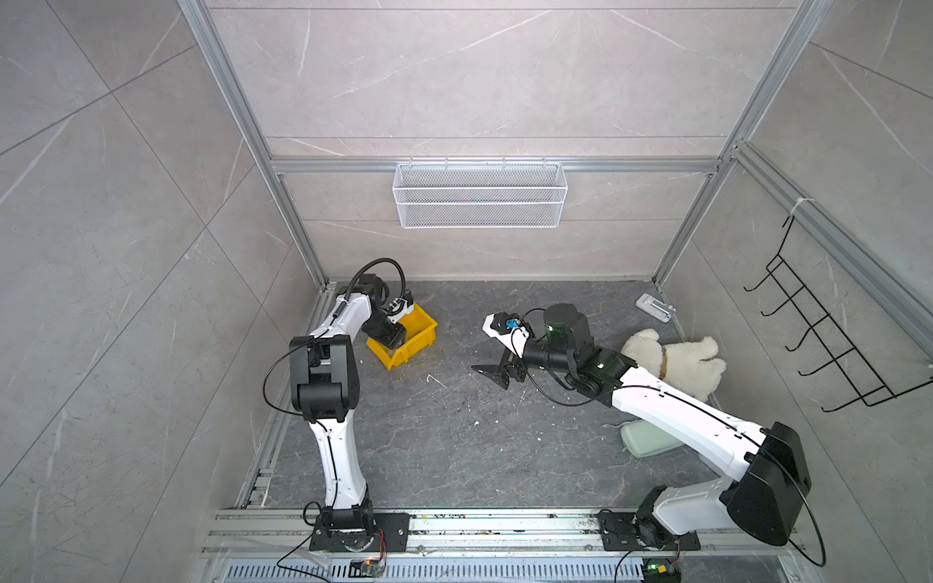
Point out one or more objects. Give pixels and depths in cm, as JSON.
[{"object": "white wire mesh basket", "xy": [428, 198], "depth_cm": 102.9}]
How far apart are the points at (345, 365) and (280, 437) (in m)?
0.51
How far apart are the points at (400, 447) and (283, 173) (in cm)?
78.3
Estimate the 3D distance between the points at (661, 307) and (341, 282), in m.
1.07
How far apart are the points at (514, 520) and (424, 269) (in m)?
0.81
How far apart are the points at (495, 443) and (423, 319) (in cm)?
39.8
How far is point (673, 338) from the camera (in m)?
1.10
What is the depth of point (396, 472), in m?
0.83
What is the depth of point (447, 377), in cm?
99.2
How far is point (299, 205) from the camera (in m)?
1.05
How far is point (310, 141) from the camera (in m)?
0.90
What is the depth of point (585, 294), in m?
1.20
